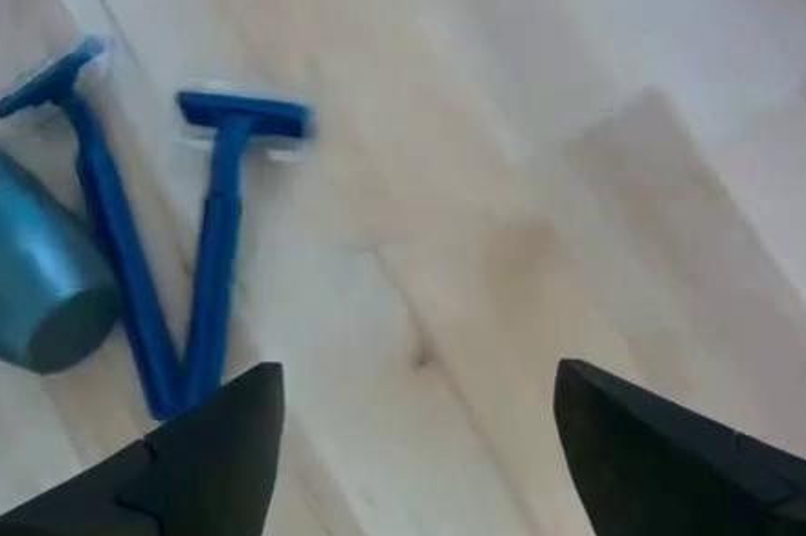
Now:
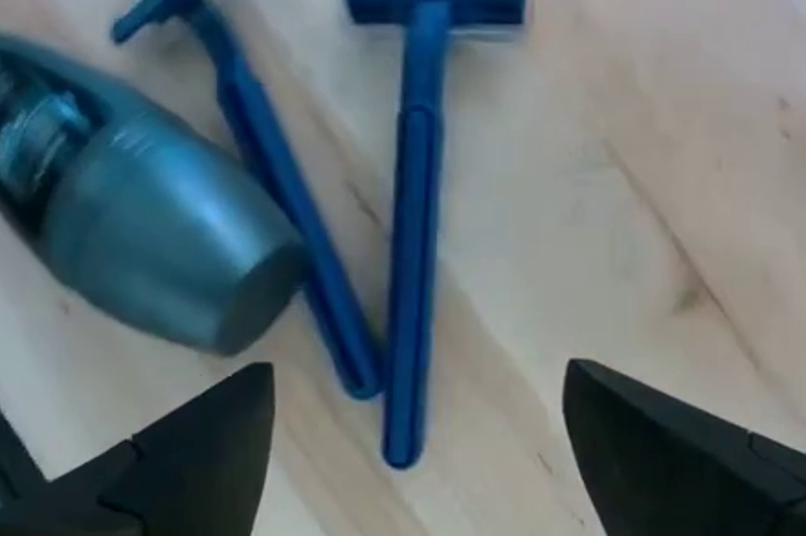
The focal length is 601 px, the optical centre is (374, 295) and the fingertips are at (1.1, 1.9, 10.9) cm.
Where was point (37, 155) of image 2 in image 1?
out of view
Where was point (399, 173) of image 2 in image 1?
[202, 239]
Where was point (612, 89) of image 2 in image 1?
[373, 196]
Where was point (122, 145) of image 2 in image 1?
out of view
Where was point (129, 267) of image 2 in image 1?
out of view
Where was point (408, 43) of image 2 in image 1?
[217, 142]
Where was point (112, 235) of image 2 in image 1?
out of view
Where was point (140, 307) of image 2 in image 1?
out of view
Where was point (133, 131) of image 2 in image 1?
out of view
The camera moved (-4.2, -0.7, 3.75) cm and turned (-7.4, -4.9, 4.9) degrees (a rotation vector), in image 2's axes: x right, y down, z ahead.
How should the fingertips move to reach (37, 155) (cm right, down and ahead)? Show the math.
Same point in image 1: out of view, so can't triangulate
Depth ≈ 12.7 cm
Right of the camera = (x − centre x) × depth / focal length = (37 − 374) × 12.7 / 601 = -7.1 cm
Down from the camera = (y − centre y) × depth / focal length = (155 − 295) × 12.7 / 601 = -3.0 cm
Offset = (right, down, depth) − fingertips = (-7.1, -3.0, 12.7) − (1.1, 1.9, 10.9) = (-8.2, -4.9, 1.8) cm
Would closing now pinch that exact spot? no
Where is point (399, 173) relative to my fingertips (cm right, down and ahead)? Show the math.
Same point in image 1: (202, 239)
Lens distortion: small
With the camera's turn undone = (202, 239) rotated by (7.4, 4.9, -4.9) degrees = (246, 174)
Parallax in x = 246 − 399 = -153 px
Pixels from centre = 246 − 374 = -128 px
Depth = (focal length × move right − pixels from centre × move ahead) / parallax = (601 × (-4.2) − (-128) × 3.75) / (-153) = (-2524.2 − (-480)) / (-153) = -2044.2 / (-153) = 13.4 cm
Right of the camera = (x − centre x) × depth / focal length = (399 − 374) × 13.4 / 601 = 0.6 cm
Down from the camera = (y − centre y) × depth / focal length = (173 − 295) × 13.4 / 601 = -2.7 cm
Offset = (right, down, depth) − fingertips = (0.6, -2.7, 13.4) − (1.1, 1.9, 10.9) = (-0.5, -4.6, 2.5) cm
Would closing now pinch that exact spot? no
